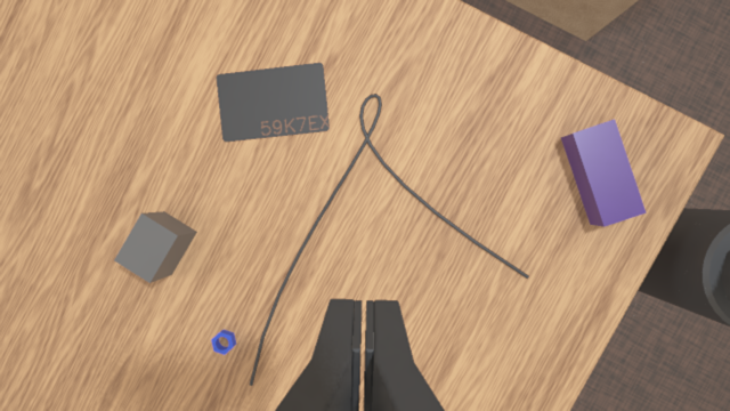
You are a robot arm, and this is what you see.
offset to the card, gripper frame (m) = left: 0.075 / up: 0.032 / forward: 0.268
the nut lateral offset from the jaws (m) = left: 0.118
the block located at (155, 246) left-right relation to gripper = left
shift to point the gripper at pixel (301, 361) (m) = left: 0.053 / down: 0.164
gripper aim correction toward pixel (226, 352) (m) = left: 0.111 / down: 0.154
